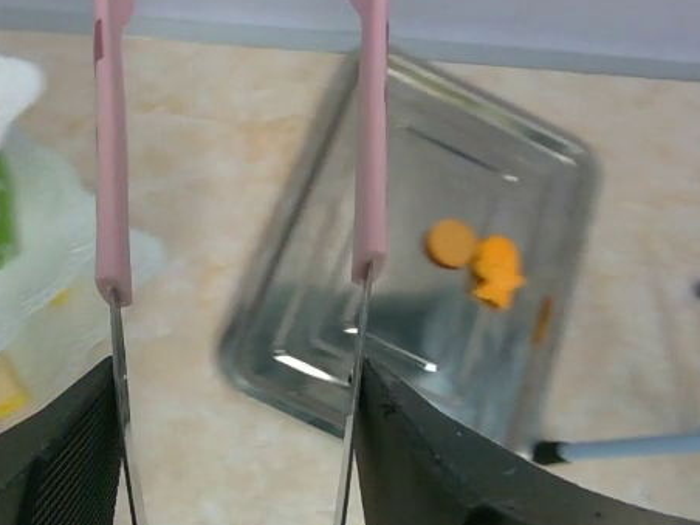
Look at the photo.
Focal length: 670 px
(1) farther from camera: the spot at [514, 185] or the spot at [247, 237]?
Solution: spot at [514, 185]
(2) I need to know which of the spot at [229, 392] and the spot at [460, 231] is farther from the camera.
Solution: spot at [460, 231]
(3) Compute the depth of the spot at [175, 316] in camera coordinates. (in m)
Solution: 0.502
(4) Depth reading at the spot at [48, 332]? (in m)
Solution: 0.458
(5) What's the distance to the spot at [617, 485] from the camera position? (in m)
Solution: 0.579
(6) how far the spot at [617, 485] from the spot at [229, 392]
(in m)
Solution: 0.328
